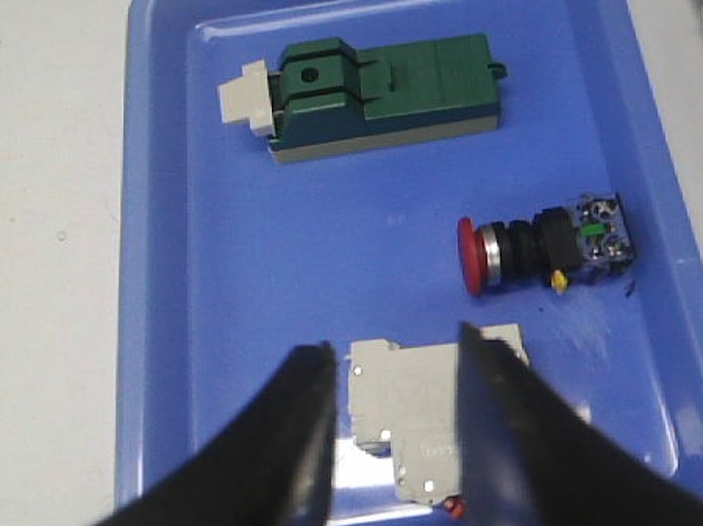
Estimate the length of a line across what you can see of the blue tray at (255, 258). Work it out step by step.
Real span ≈ 26.7 cm
Edge pixels: (124, 198), (684, 210)
Span in pixels = √((684 − 124)² + (210 − 198)²) = 560 px
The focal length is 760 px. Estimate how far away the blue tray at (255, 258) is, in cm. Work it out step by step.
Distance = focal length × real span ÷ span in pixels = 760 × 26.7 ÷ 560 = 36.2 cm
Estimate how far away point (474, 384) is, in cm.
11.2
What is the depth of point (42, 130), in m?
0.44
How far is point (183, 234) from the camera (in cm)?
39.4
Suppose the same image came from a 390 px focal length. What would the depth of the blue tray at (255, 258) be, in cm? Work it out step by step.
Distance = focal length × real span ÷ span in pixels = 390 × 26.7 ÷ 560 = 18.6 cm
